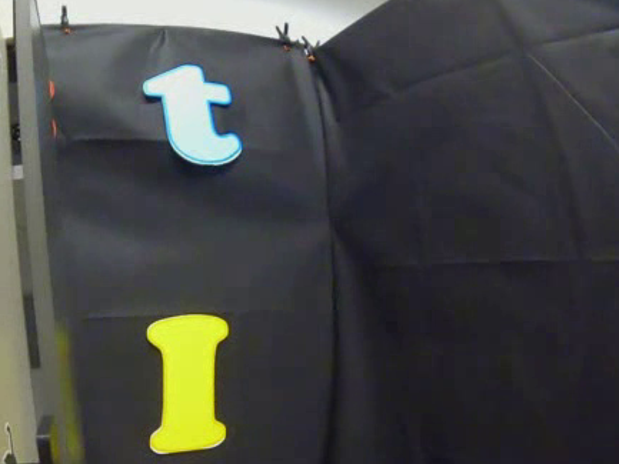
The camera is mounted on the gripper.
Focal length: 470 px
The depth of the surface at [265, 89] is 1161 millimeters.
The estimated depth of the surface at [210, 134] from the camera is 1017 millimeters.
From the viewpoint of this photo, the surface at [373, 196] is 1033 millimeters away.
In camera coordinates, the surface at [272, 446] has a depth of 950 millimeters.
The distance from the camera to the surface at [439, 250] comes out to 872 millimeters.
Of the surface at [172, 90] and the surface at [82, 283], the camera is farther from the surface at [172, 90].
